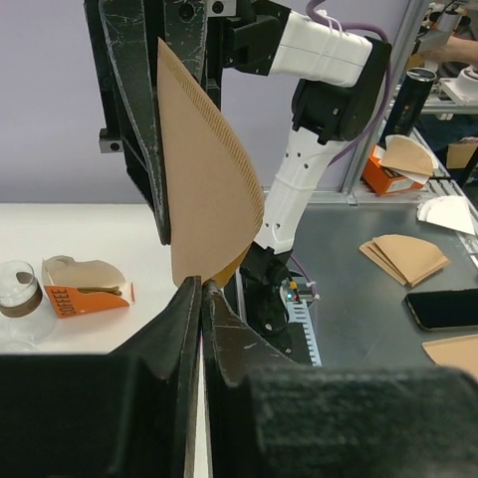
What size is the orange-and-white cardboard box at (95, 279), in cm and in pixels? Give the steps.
Real size ≈ 14.5 cm
Endpoints: (44, 289), (123, 275)
Apparent size = √((123 - 44)² + (289 - 275)²) = 80 px
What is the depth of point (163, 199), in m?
0.196
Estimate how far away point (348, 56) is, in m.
0.422
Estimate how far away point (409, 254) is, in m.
0.802
